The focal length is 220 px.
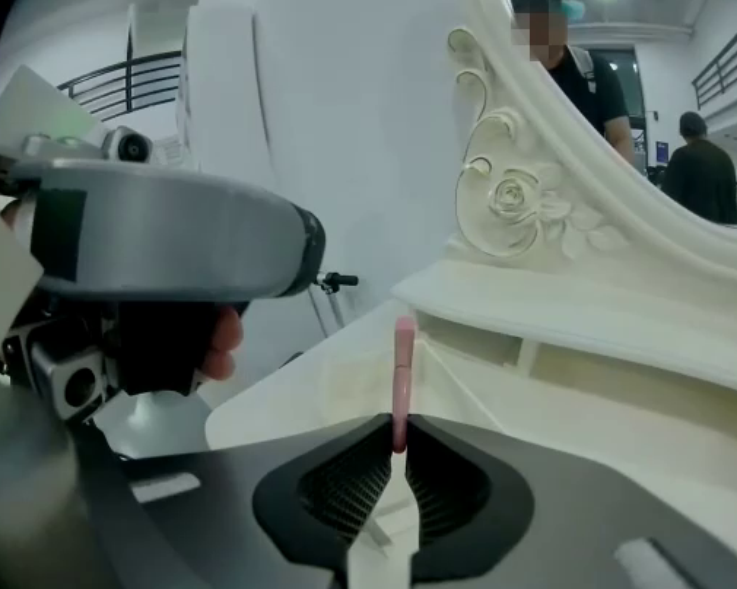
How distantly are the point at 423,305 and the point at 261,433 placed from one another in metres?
0.250

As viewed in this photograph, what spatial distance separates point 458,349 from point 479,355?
0.093ft

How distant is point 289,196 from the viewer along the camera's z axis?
0.721m

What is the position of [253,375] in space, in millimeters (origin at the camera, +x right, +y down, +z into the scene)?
(-455, 306, 799)

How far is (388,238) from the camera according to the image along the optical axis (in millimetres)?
470

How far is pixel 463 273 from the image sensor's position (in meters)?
0.281

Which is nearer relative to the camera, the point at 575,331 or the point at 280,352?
the point at 575,331

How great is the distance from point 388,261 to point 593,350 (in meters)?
0.420

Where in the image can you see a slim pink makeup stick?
(402, 381)

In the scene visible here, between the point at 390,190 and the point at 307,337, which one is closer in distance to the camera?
the point at 390,190

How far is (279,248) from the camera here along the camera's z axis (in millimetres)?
45

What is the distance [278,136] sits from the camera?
0.640m

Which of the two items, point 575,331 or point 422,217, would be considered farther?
point 422,217

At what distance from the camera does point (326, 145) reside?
1.625 ft

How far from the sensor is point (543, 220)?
20.5cm

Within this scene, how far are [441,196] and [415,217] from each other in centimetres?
7.0

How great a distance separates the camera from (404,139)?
34.3 centimetres

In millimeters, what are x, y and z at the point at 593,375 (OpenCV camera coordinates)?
(251, 90, 163)
